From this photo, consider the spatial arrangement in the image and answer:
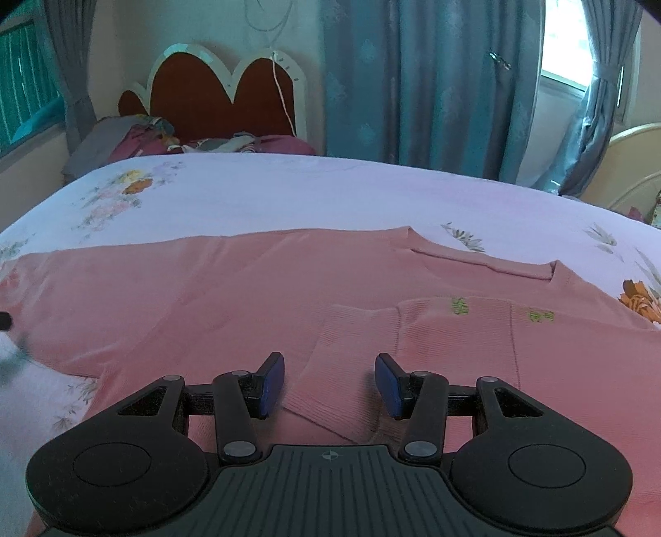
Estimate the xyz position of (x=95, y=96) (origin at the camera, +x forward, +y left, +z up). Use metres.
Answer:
(1.292, 1.517, 1.241)

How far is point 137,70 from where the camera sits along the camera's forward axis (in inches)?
52.39

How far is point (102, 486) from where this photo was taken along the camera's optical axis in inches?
1.44

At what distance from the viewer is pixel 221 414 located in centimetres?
7.2

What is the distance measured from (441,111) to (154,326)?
46.62 inches

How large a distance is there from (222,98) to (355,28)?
2.441 feet

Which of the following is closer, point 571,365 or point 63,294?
point 571,365

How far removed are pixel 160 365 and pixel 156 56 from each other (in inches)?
77.59

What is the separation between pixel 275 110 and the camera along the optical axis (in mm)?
1241

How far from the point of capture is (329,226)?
0.329 metres

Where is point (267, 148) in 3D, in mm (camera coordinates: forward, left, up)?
(1264, 267, 613)

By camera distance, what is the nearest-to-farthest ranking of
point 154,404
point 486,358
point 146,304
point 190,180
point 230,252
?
point 154,404, point 486,358, point 146,304, point 230,252, point 190,180

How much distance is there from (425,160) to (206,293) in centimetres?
117.1

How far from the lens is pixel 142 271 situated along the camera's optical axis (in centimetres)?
27.8

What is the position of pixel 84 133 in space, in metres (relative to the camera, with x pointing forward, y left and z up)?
(1.308, 1.521, 0.958)

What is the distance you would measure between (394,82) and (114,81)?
1.860 m

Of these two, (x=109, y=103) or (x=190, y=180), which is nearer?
(x=190, y=180)

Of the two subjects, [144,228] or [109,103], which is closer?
[144,228]

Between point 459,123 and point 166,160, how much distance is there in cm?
102.6

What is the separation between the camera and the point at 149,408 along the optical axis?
0.243ft

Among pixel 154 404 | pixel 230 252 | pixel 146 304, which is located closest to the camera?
pixel 154 404

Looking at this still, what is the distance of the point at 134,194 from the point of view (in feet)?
1.409

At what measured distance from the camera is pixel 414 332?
210mm
